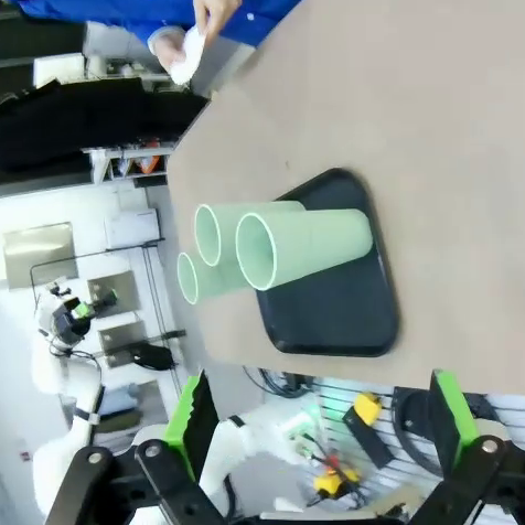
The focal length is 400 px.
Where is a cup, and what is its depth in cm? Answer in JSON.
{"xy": [282, 247], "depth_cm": 41.3}
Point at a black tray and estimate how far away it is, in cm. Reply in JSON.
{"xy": [336, 311], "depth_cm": 59.7}
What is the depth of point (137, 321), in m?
3.915
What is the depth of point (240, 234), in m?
0.465
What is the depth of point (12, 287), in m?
3.132
